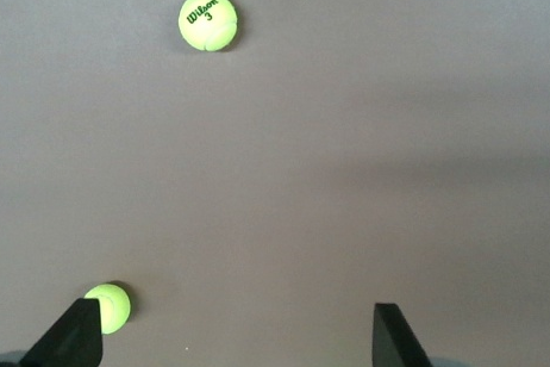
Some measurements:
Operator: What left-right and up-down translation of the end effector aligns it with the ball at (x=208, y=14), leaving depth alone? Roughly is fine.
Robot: left 6 centimetres, up 19 centimetres
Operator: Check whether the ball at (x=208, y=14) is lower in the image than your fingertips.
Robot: no
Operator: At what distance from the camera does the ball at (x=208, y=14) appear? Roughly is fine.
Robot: 53 centimetres
